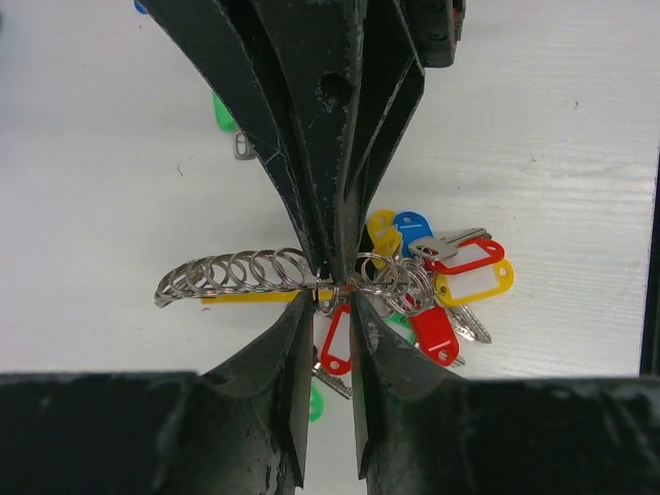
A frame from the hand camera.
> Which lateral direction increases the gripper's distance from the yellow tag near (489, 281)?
left
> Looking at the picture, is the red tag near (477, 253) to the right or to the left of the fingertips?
right
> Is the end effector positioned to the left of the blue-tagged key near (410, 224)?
yep
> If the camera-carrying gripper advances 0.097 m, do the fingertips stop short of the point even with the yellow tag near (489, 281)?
nope
